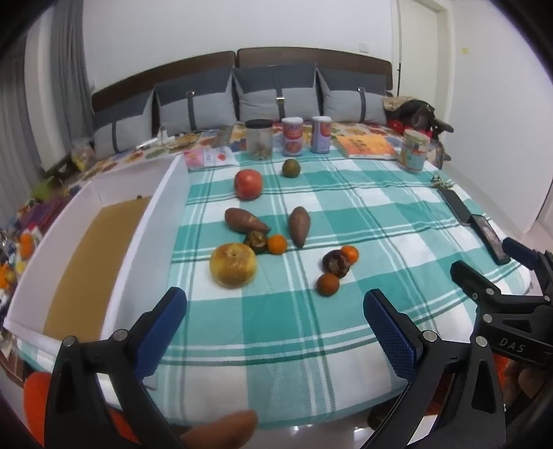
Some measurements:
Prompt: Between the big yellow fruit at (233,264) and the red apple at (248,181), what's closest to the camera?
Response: the big yellow fruit

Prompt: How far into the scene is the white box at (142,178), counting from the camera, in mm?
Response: 476 millimetres

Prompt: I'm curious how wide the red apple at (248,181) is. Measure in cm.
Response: 6.0 centimetres

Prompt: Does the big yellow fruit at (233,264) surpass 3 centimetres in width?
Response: yes

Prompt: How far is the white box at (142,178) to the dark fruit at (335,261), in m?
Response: 0.502 metres

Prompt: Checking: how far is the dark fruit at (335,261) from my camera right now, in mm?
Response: 300 millimetres

